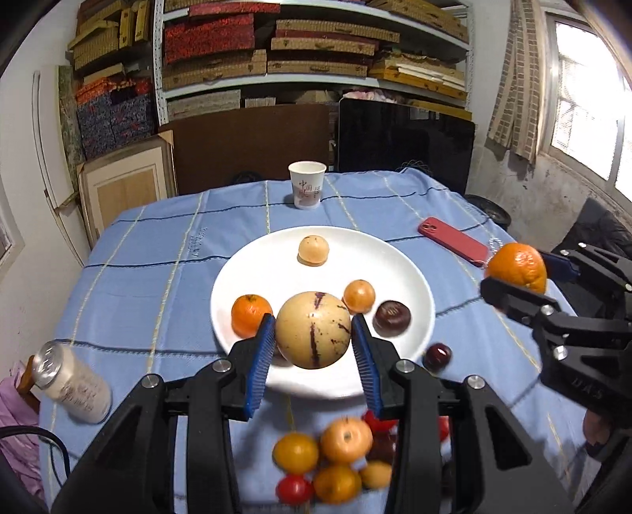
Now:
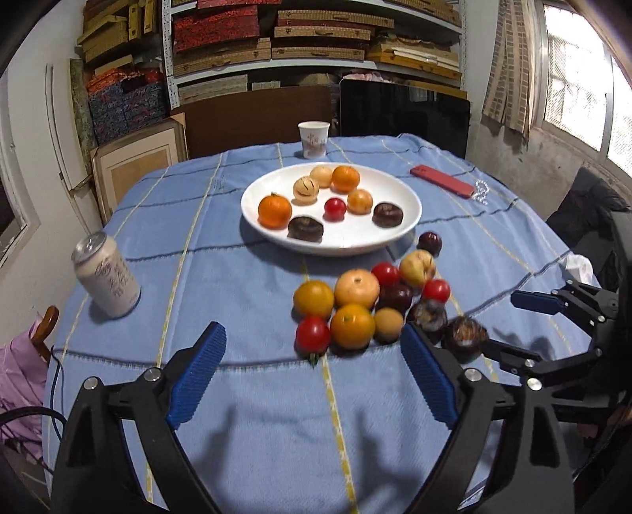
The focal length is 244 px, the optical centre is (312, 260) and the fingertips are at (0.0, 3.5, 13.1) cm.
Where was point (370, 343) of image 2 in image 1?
[355, 496]
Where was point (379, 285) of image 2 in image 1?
[372, 436]
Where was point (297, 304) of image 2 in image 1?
[277, 461]
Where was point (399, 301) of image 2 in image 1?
[391, 455]
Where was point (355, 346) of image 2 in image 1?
[338, 503]
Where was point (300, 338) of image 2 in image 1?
[281, 495]
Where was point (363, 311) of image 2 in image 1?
[350, 473]
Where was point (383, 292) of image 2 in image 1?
[376, 443]
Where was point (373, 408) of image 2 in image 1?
out of view
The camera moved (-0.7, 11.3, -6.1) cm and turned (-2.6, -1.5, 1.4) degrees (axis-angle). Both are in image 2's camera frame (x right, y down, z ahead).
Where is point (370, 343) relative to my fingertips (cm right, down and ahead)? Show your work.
Same point in image 1: (355, 496)
Lens distortion: too large to triangulate
Estimated depth ≈ 20.3 cm
Right of the camera ≈ 5.1 cm
Down from the camera ≈ 7.4 cm
Offset = (right, down, depth) - fingertips = (5.1, 7.4, 20.3) - (0.0, 3.5, 13.1) = (5.1, 3.9, 7.2) cm
Between the fingers? no
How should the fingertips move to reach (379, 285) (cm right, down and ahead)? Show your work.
Same point in image 1: (372, 436)
Lens distortion: too large to triangulate
Estimated depth ≈ 22.7 cm
Right of the camera ≈ 6.4 cm
Down from the camera ≈ 2.3 cm
Offset = (right, down, depth) - fingertips = (6.4, 2.3, 22.7) - (0.0, 3.5, 13.1) = (6.4, -1.2, 9.6) cm
Between the fingers? no
